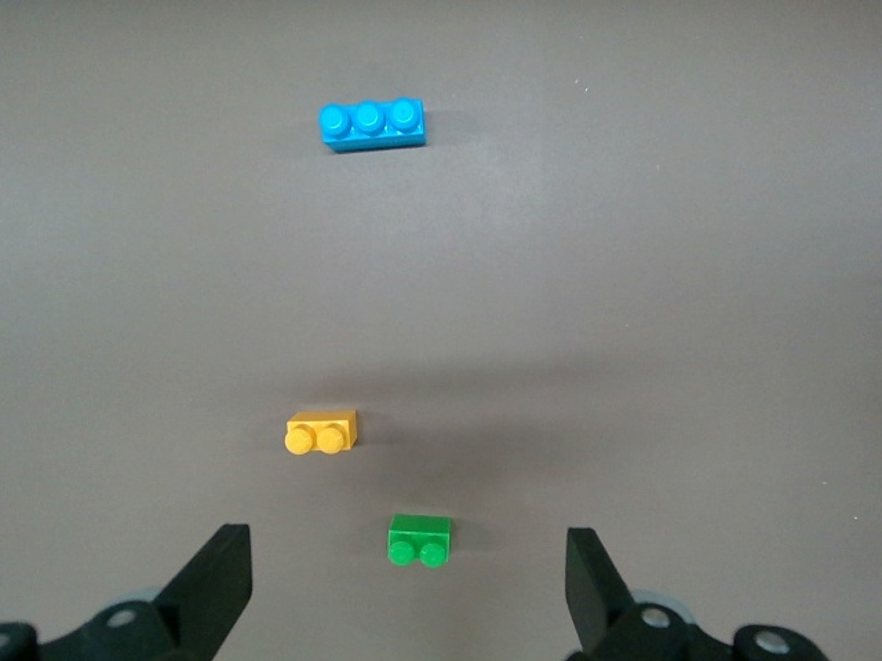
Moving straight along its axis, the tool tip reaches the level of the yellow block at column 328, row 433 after 35.0cm.
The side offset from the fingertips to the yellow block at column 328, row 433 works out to 10.3cm to the left.
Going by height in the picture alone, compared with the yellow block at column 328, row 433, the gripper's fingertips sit lower.
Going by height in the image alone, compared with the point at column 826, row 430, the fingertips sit lower.
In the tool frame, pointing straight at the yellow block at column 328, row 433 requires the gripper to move down.
